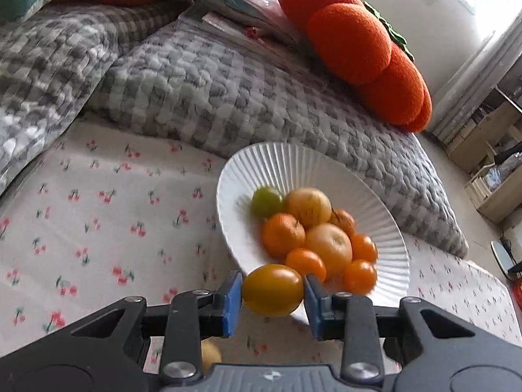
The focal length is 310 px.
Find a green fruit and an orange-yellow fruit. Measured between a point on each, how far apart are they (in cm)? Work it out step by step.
Green fruit: at (268, 200), depth ≈ 27.3 cm
Orange-yellow fruit: at (326, 239), depth ≈ 26.7 cm
Gap across the image ≈ 6.1 cm
Depth gap = 27.3 - 26.7 = 0.6 cm
Distance = √(gap across the image² + depth gap²) = √(6.1² + 0.6²) = 6.1 cm
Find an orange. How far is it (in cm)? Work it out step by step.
Position in the image: (282, 230)
Edges: (263, 244), (300, 223)
Size in pixels = √((300 - 263)² + (244 - 223)²) = 43 px
Real size ≈ 3.6 cm
Depth = focal length · real size / size in pixels = 310 · 3.6 / 43 = 26.0 cm
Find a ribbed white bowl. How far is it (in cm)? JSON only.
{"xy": [286, 166], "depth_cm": 33.4}
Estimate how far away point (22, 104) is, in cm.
21.3
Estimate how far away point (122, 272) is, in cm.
21.4
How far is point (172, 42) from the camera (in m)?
0.340
